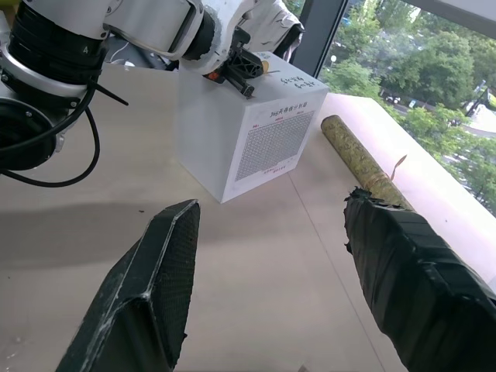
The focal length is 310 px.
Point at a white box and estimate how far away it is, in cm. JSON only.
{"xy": [238, 142], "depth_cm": 34.6}
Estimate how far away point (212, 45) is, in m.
0.279
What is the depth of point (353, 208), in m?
0.094
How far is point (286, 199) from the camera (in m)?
0.447
